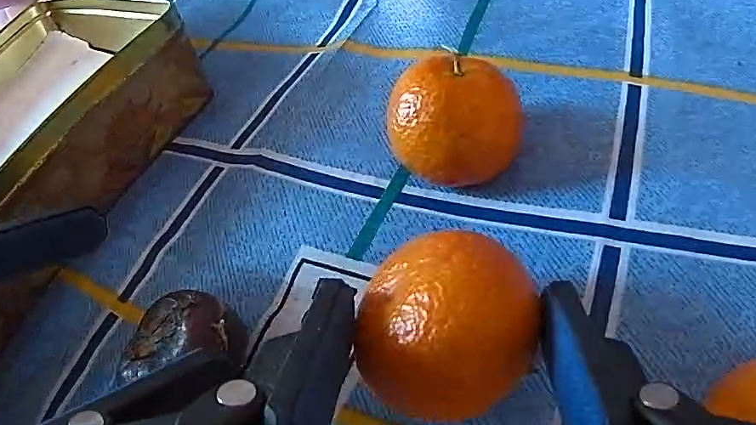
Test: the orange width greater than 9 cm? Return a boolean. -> False
